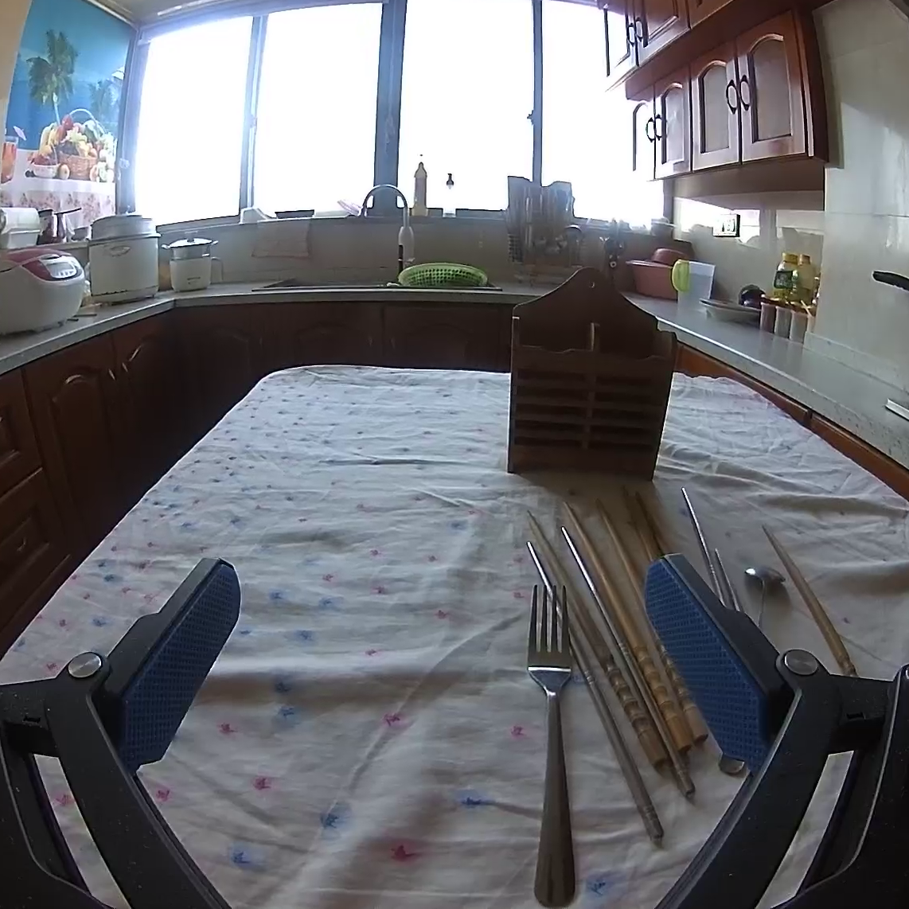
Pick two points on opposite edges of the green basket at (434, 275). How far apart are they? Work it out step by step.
Physical size ≈ 30.3 cm
Edge pixels: (399, 275), (485, 275)
Size in the image = 485 - 399 = 86 px
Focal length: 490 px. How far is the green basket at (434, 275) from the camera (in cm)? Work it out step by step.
Distance from the camera = focal length · physical size / size in the image = 490 · 30.3 / 86 = 172.6 cm
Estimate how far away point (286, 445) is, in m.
0.523
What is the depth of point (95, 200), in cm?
177.2
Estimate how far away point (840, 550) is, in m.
0.290
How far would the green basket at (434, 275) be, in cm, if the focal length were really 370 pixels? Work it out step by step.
Distance from the camera = focal length · physical size / size in the image = 370 · 30.3 / 86 = 130.4 cm
